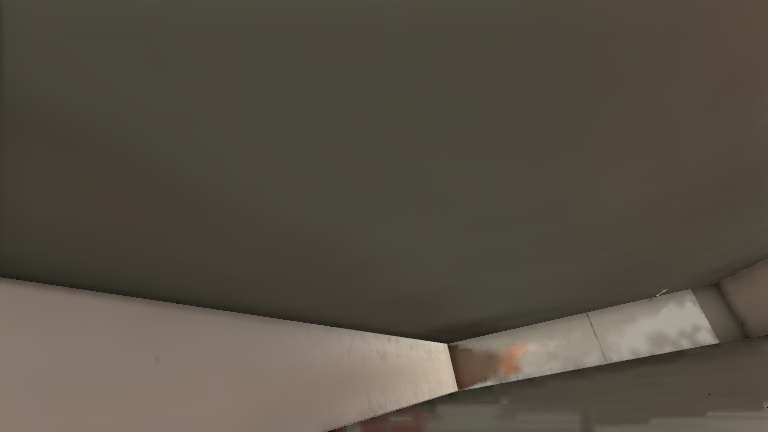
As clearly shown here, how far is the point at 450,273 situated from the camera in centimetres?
36.4

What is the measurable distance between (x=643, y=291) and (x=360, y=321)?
1.984 feet

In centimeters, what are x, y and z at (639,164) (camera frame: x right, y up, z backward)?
(14.9, 3.0, -21.8)

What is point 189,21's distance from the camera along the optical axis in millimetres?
96

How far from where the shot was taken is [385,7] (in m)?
0.102

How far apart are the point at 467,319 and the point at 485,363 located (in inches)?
15.09

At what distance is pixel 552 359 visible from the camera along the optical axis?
36.17 inches

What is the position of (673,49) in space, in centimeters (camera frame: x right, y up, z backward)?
(10.6, 6.1, -13.6)

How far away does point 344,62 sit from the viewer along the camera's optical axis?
0.116 meters

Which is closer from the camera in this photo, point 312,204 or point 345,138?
point 345,138

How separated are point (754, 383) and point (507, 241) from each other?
159 millimetres

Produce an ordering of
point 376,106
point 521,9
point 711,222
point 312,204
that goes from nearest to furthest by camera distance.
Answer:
1. point 521,9
2. point 376,106
3. point 312,204
4. point 711,222

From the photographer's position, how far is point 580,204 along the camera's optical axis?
259 millimetres

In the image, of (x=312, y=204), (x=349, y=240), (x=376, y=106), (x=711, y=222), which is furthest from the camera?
(x=711, y=222)

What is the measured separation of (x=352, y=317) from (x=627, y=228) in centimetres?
31.6

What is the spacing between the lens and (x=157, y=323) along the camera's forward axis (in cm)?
27.9

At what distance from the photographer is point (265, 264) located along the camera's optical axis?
257 mm

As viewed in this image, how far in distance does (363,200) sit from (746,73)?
0.579 ft

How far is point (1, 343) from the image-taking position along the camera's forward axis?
196 mm

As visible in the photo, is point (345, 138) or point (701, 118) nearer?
point (345, 138)

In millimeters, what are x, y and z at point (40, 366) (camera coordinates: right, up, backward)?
(-192, -84, -208)

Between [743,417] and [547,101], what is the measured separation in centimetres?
12.5

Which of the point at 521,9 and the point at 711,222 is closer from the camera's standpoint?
the point at 521,9
